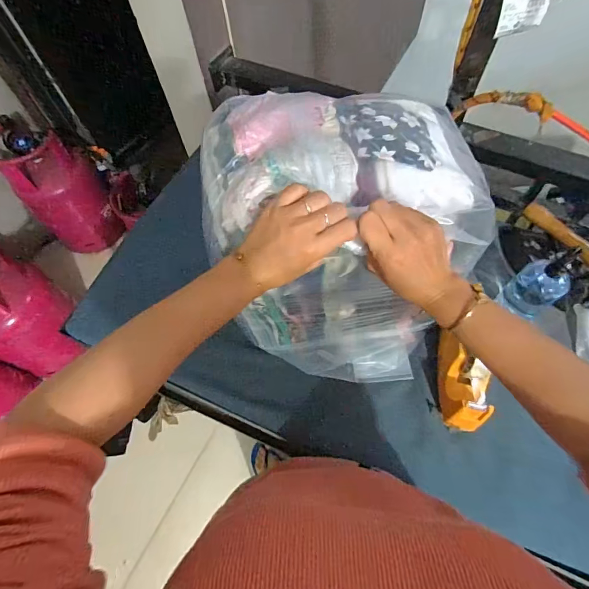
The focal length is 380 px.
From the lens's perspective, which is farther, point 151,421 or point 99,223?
point 99,223

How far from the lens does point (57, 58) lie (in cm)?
147.5

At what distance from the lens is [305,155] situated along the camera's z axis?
0.39 meters

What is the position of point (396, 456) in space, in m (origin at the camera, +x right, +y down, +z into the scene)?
(0.179, 0.279, 0.689)

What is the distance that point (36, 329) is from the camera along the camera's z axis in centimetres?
129.6

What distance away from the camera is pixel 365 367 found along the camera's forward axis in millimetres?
709

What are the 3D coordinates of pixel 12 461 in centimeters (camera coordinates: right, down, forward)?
(-17.9, 10.5, 24.6)

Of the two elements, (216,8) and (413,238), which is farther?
(216,8)

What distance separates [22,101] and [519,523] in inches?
79.02

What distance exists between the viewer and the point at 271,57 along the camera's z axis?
1293mm

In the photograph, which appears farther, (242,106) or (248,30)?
(248,30)

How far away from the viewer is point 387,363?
70.0 centimetres

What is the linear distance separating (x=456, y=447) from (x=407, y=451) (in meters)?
0.08

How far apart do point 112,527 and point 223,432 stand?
1.509ft

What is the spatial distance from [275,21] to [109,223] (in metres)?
1.16

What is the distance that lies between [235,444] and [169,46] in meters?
1.29

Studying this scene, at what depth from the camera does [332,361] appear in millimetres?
687

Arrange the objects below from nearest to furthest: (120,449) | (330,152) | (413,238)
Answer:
1. (413,238)
2. (330,152)
3. (120,449)

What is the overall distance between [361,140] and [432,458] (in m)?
0.55

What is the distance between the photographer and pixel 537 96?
1.918 feet

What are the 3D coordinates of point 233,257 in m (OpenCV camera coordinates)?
(-0.059, -0.037, 0.362)

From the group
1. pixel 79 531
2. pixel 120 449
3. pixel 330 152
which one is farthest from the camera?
pixel 120 449

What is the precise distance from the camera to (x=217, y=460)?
1436mm
